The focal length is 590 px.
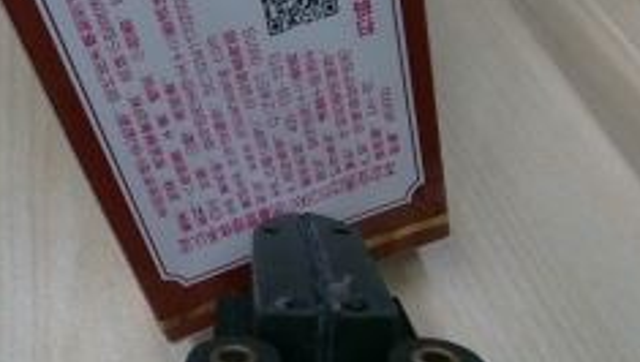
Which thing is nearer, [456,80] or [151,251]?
[151,251]

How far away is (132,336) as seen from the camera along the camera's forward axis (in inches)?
4.78

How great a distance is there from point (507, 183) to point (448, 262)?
0.024 metres

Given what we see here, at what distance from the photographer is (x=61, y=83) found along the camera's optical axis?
8.8 cm

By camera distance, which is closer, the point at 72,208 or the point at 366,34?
the point at 366,34

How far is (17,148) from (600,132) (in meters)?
0.143

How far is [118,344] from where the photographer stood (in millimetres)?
121

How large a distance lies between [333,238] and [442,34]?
0.094 m

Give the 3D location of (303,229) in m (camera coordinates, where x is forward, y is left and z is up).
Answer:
(0.089, 0.003, -0.007)

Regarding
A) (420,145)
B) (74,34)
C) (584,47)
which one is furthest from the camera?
(584,47)

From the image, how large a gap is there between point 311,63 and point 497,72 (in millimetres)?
72

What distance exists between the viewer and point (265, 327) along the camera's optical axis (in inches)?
2.71

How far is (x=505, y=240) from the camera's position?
132 mm

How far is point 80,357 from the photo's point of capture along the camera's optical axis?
11.9 cm

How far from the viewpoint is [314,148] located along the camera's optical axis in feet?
0.346

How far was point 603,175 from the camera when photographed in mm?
140

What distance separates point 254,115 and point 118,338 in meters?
0.059

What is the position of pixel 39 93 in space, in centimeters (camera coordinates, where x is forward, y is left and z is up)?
(15.7, 7.8, 2.4)

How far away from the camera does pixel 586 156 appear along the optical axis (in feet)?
0.467

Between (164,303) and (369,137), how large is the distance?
0.046m

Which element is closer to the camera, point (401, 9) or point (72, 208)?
point (401, 9)

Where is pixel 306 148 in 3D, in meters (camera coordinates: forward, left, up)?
(0.105, 0.003, 0.006)

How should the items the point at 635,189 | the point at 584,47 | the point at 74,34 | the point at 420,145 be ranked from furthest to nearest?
1. the point at 584,47
2. the point at 635,189
3. the point at 420,145
4. the point at 74,34
